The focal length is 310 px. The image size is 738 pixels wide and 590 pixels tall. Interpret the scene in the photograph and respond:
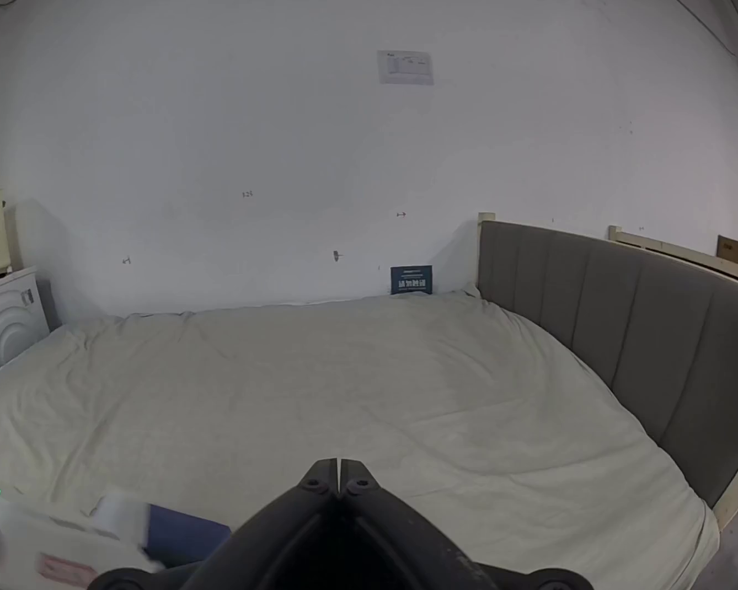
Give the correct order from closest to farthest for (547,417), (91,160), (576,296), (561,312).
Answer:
(547,417)
(576,296)
(561,312)
(91,160)

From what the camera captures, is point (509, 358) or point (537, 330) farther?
point (537, 330)

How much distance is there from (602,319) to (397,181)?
0.92m

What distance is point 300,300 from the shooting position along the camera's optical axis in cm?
130.6

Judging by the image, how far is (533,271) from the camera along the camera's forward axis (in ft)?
2.72

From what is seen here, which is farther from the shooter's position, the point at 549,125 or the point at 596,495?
the point at 549,125

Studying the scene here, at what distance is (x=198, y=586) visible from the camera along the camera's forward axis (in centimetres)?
3.5

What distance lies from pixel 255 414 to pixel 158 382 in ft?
1.04

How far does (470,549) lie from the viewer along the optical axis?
0.28 metres

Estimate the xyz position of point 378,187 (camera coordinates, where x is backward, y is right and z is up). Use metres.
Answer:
(-1.224, 0.043, 0.435)

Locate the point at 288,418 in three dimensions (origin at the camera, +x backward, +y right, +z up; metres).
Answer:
(-0.530, -0.146, -0.226)

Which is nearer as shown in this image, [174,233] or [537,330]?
[537,330]

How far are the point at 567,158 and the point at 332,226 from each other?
117.9cm

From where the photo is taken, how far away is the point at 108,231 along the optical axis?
1.12 meters

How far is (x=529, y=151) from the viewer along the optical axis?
1234 millimetres

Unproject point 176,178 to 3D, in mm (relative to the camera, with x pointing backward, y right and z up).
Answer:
(-1113, -799, 515)

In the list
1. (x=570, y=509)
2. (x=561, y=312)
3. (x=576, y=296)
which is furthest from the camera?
(x=561, y=312)

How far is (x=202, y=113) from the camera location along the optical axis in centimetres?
105.4

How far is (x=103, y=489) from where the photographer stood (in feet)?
1.00

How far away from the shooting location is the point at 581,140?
1.23 metres

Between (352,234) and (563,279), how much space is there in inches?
32.34

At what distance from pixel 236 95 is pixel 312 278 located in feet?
2.80

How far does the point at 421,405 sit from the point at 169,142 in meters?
1.38
